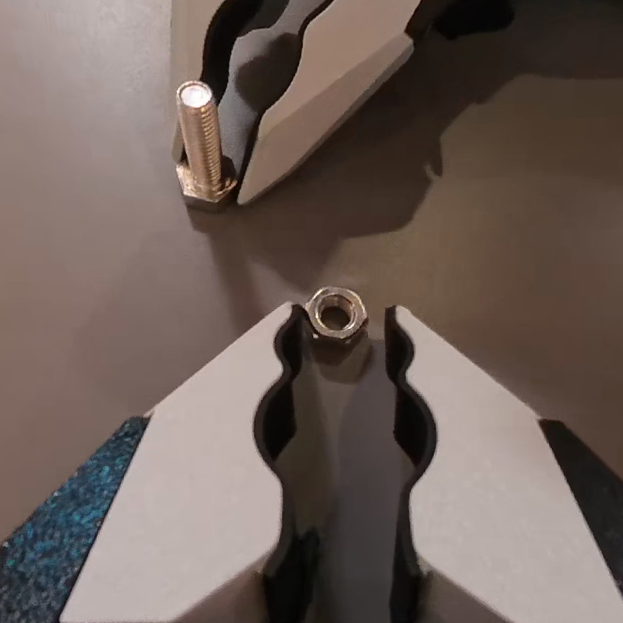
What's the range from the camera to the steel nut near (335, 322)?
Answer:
approximately 0.160 m
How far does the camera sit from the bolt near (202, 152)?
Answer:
approximately 0.152 m
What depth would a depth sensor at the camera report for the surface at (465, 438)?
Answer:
approximately 0.087 m
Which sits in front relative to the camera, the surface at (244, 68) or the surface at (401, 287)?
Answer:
the surface at (401, 287)
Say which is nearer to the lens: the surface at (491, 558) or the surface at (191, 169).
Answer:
the surface at (491, 558)
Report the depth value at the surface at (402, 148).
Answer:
approximately 0.189 m
